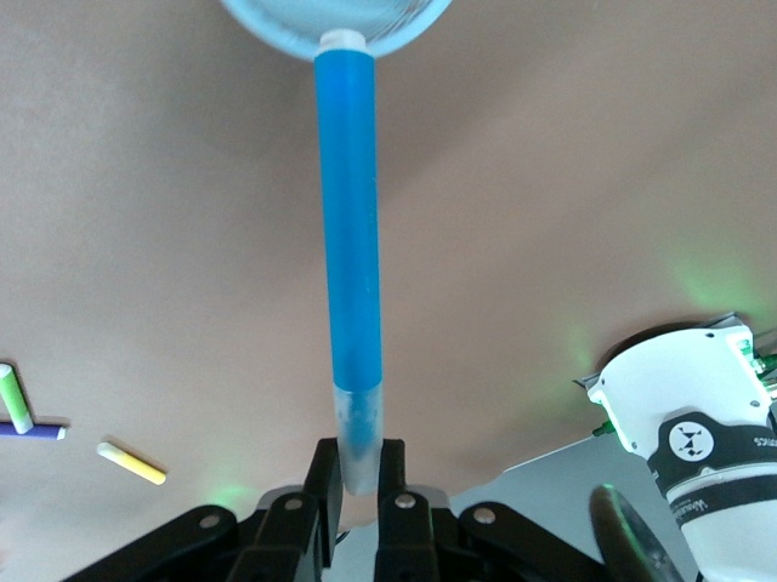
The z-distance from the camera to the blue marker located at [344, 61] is 11.6 cm.
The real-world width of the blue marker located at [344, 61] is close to 1.4 cm.
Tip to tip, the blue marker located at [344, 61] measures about 13.6 cm.
